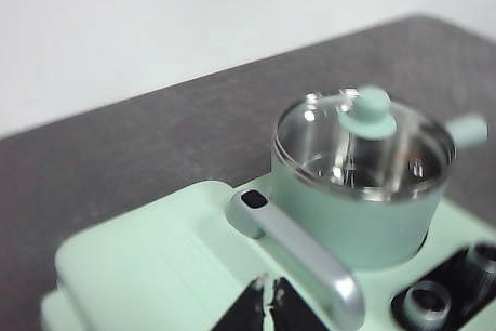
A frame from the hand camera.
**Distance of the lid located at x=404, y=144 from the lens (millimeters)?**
about 474 millimeters

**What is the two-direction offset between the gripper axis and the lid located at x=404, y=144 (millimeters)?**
129 millimeters right and 66 millimeters down

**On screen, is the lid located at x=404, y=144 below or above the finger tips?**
above

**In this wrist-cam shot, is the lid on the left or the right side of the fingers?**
right

